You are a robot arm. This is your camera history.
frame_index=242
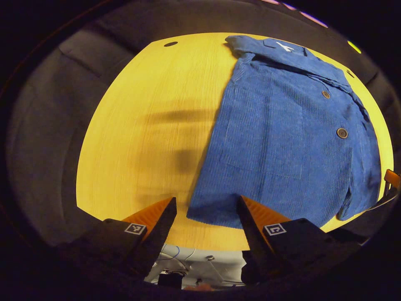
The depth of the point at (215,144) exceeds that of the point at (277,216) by 8.2 centimetres.
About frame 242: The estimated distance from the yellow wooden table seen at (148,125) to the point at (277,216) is 21.9 centimetres.
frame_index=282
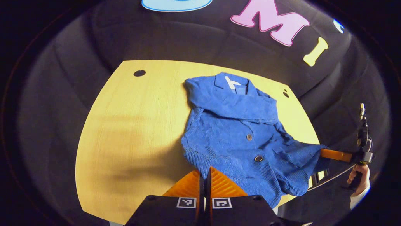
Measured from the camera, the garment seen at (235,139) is 35.6 centimetres away.
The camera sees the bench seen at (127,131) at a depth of 31.3 centimetres.
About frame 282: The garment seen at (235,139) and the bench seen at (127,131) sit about 32.6 centimetres from each other.
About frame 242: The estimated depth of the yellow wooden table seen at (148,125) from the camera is 20.4 centimetres.
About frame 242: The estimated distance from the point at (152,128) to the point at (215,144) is 10.6 centimetres.
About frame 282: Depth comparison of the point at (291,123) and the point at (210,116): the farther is the point at (291,123).
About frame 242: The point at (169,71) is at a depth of 24.3 centimetres.
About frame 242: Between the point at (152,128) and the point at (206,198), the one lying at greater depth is the point at (152,128).
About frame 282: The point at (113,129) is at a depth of 30.6 centimetres.
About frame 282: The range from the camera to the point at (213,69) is 61.5 centimetres.
